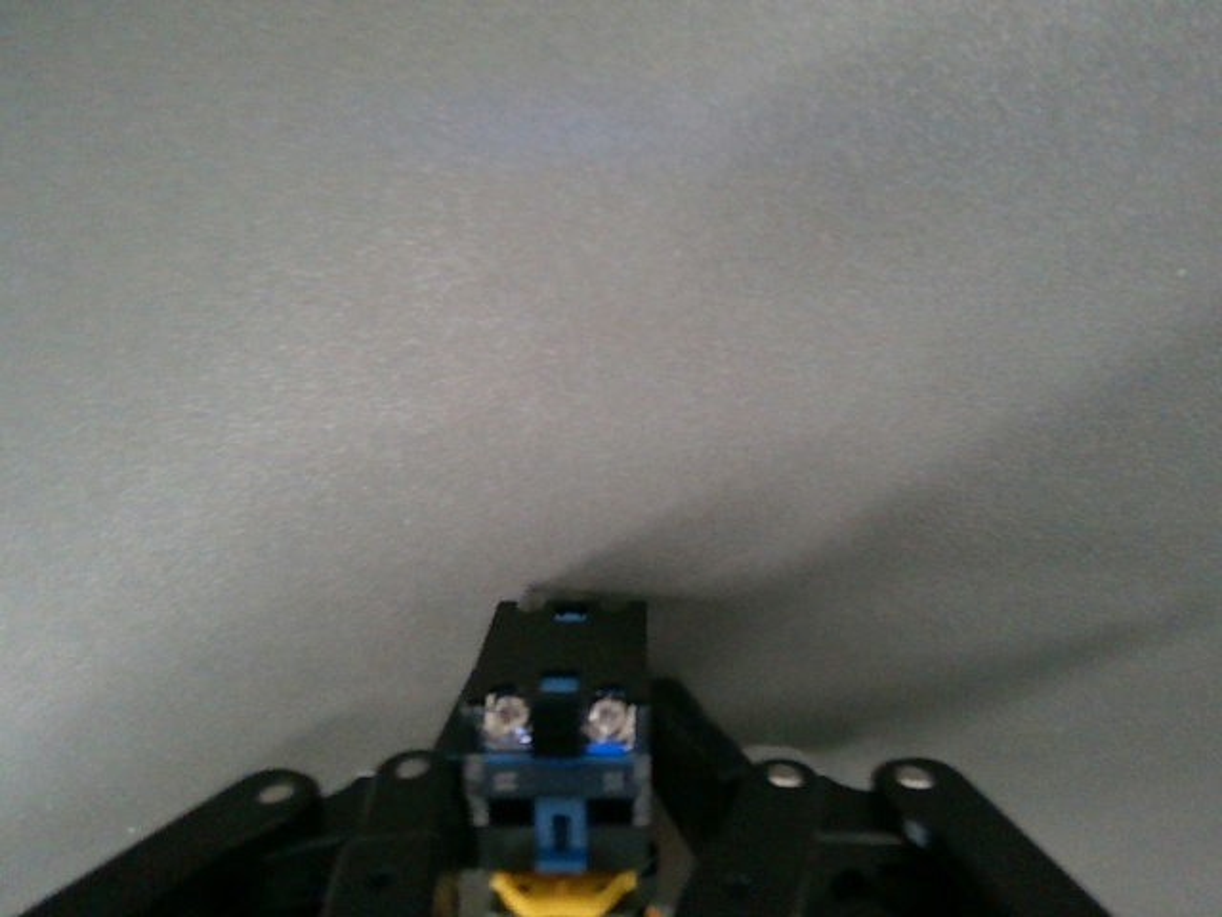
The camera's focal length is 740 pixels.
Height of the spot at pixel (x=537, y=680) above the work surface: 1.1 inches
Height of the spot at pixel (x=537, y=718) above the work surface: 1.3 inches
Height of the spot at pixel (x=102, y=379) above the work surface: 0.0 inches
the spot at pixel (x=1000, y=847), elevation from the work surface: 1.8 inches
